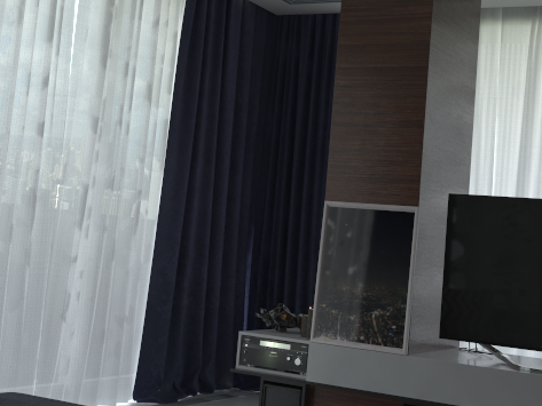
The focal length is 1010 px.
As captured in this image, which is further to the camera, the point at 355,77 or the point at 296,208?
the point at 296,208

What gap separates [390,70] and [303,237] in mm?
1946

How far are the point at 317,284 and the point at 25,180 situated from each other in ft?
5.01

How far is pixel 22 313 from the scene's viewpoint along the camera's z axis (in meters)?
4.91

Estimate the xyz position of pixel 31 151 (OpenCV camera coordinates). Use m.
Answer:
(-1.17, -0.25, 4.92)

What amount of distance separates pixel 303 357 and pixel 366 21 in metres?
1.73

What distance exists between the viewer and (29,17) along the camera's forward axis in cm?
486

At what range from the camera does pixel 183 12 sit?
6.08m

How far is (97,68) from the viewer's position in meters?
5.28

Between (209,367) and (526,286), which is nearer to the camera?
(526,286)

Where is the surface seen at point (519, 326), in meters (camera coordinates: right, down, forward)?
(1.15, 0.57, 4.80)

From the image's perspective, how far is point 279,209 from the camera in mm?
6863

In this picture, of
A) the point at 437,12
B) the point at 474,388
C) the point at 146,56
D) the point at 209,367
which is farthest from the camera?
the point at 209,367

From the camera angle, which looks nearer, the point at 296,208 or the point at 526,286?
the point at 526,286

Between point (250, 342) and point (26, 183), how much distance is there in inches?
55.3

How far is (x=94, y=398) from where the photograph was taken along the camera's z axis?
5484mm

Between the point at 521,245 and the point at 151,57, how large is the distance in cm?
230

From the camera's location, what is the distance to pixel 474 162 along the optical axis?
6.33 meters

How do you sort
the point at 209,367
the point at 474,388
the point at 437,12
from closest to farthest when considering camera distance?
the point at 474,388
the point at 437,12
the point at 209,367

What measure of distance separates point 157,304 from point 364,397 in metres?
1.53

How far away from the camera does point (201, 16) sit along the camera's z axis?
20.1 ft

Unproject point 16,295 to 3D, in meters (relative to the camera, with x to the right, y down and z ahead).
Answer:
(-1.23, 0.44, 4.90)

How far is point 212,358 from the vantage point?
646cm
